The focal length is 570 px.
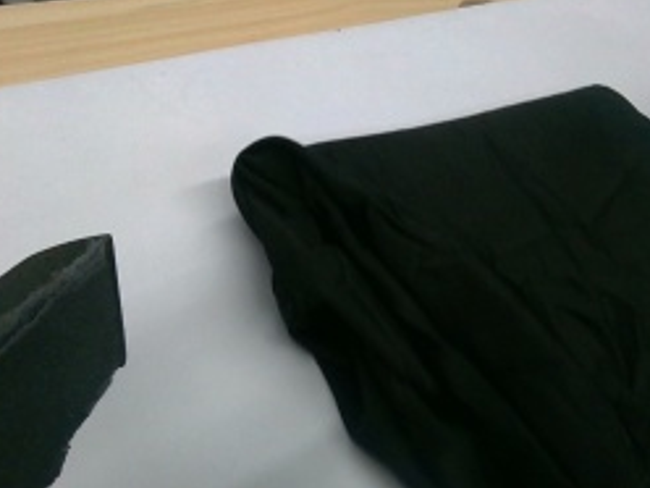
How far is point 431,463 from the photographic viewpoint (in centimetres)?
15.7

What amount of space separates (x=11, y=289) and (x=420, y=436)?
121mm

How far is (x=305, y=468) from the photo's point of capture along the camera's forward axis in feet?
0.519

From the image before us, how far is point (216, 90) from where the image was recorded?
25.4 centimetres

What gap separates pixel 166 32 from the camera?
312 millimetres

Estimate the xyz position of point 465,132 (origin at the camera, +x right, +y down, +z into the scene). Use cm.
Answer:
(6.4, -5.1, 25.3)

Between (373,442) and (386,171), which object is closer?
(373,442)

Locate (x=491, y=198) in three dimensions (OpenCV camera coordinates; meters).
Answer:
(0.068, -0.019, 0.229)

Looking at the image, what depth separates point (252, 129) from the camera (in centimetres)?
24.2

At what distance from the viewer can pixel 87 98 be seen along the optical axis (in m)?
0.236

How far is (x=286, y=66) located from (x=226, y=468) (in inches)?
7.44

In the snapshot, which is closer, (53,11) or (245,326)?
(245,326)

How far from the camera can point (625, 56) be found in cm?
34.5

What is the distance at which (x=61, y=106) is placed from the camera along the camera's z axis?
0.756 ft

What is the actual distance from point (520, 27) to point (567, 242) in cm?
18.7

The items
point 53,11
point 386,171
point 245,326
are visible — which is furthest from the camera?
point 53,11

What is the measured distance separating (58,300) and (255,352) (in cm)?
10.9

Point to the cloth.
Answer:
[528, 297]
